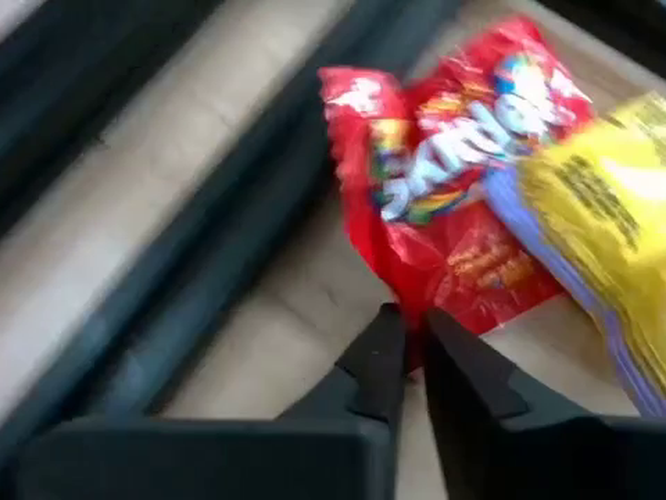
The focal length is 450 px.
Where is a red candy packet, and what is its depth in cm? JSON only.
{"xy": [416, 150], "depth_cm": 10.0}
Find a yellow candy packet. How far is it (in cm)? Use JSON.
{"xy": [651, 202], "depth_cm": 9.1}
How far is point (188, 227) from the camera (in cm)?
9.5
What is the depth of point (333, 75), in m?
0.099
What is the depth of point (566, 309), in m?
0.112
